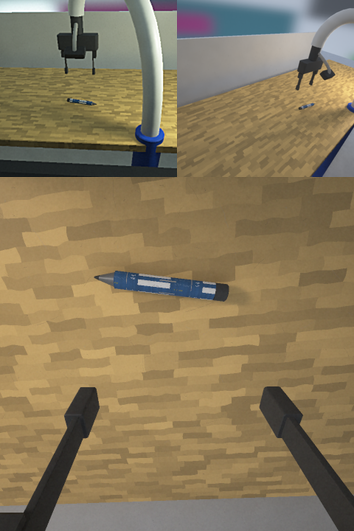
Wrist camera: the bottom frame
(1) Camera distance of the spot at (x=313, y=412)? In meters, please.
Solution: 0.301
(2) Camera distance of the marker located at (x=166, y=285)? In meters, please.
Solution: 0.199
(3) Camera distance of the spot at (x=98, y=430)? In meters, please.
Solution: 0.306
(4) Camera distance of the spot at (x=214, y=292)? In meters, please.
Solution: 0.204
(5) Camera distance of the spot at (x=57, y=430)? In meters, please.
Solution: 0.304
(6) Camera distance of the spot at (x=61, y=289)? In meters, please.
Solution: 0.212
